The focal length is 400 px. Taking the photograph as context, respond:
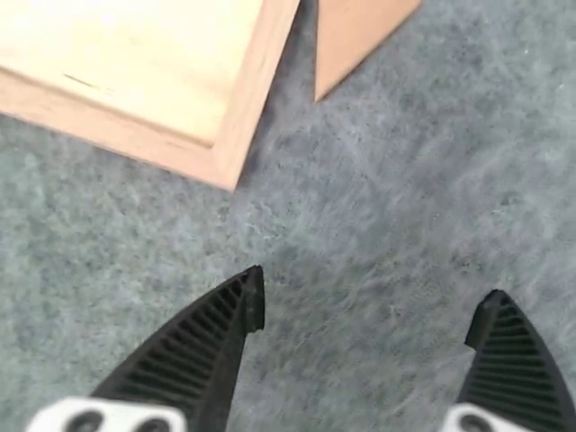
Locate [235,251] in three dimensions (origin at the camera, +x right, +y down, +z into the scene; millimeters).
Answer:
(-21, 12, 137)

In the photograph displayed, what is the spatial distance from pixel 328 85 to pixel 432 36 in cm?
4.5

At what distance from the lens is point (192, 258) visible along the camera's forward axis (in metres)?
0.135

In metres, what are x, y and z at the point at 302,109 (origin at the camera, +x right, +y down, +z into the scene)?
(0.002, -0.037, 0.139)

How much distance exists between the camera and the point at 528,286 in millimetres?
158

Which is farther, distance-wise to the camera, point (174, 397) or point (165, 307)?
point (165, 307)

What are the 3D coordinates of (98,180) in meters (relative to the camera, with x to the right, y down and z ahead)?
(-0.063, -0.011, 0.128)

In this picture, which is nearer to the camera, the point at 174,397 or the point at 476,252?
the point at 174,397

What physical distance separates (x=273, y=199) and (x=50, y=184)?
69 mm

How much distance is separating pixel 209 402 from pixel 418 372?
0.095 metres

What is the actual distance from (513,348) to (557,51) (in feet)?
0.397

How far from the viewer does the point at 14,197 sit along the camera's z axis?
124mm

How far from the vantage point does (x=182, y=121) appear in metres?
0.128

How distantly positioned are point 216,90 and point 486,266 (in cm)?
11.7

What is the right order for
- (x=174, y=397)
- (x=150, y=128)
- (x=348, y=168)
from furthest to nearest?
(x=348, y=168)
(x=150, y=128)
(x=174, y=397)

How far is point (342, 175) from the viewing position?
143mm

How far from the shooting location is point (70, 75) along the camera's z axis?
0.402ft

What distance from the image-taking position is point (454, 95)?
0.149m

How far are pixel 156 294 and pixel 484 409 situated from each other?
9.9 centimetres

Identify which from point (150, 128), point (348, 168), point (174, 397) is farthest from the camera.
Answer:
point (348, 168)

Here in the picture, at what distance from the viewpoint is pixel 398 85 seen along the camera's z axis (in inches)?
5.70

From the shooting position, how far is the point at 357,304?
0.146m
